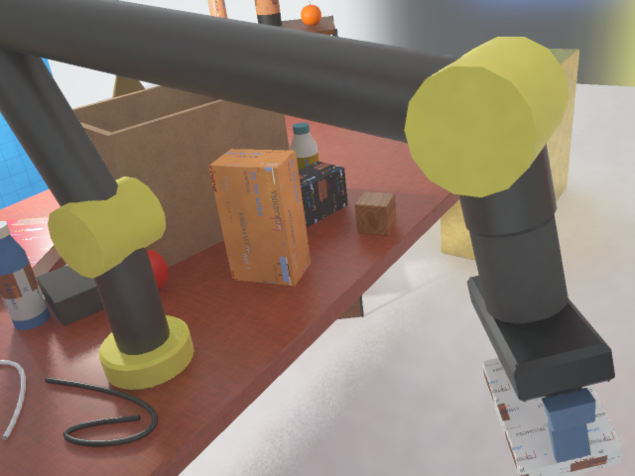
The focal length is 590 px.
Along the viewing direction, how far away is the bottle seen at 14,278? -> Roughly 0.779 m from the viewpoint.
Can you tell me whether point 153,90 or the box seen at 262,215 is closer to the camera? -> The box seen at 262,215 is closer.
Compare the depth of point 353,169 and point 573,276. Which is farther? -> My answer is point 573,276.
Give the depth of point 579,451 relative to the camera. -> It's 0.386 m away.
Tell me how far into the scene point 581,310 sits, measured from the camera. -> Around 2.082 m.
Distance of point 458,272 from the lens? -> The camera is 2.403 m from point 458,272.
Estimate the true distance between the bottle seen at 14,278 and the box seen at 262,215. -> That's roughly 0.324 m.
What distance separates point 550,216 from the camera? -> 0.364 m.
